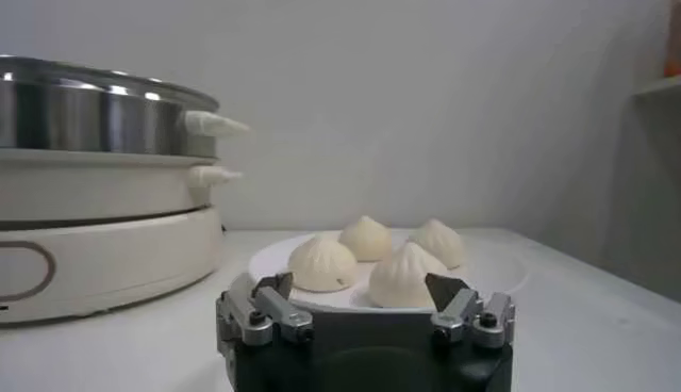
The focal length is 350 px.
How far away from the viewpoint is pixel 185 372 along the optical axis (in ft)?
0.85

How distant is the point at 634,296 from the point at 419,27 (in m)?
0.56

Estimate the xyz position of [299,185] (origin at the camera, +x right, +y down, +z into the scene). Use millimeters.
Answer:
(-92, -24, 714)

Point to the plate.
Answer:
(501, 266)

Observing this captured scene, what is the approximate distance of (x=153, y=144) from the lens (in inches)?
13.70

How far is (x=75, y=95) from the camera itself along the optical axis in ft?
0.95

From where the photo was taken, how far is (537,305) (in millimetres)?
362

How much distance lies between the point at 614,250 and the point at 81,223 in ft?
3.34

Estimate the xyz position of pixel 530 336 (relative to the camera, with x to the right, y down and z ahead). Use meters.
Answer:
(0.161, 0.120, 0.299)

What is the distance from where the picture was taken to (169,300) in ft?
1.26

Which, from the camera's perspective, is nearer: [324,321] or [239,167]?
[324,321]

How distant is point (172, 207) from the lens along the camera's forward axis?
38.3 cm

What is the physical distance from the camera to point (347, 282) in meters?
0.39

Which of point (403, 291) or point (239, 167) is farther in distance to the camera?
point (239, 167)

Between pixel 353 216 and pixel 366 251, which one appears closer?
pixel 366 251

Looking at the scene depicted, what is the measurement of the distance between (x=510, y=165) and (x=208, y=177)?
61.9 centimetres

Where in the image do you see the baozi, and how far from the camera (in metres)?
[322, 263], 0.377 metres

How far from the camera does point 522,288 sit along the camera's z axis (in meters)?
0.41

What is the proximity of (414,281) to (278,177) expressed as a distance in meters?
0.45
